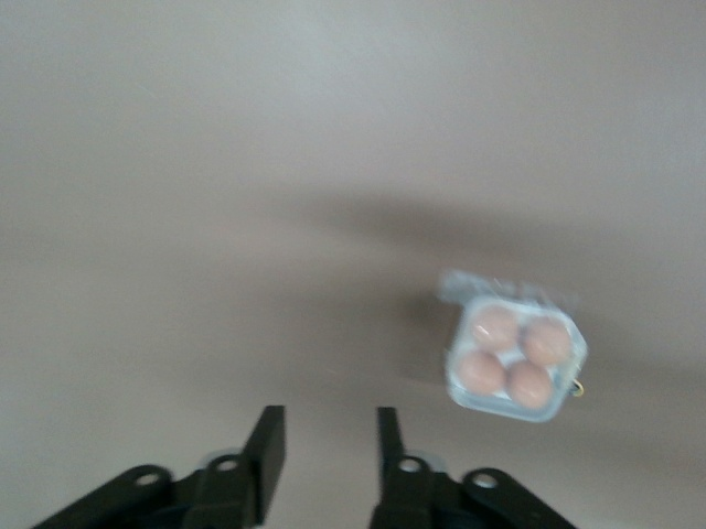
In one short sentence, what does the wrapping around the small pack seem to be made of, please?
The wrapping seems to be made of clear plastic.
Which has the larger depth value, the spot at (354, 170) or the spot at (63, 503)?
The spot at (63, 503)
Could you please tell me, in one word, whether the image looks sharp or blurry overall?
Blurry
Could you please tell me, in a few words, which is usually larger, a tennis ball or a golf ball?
A tennis ball
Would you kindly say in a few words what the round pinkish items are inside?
A small clear package
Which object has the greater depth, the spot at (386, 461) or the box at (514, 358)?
The box at (514, 358)
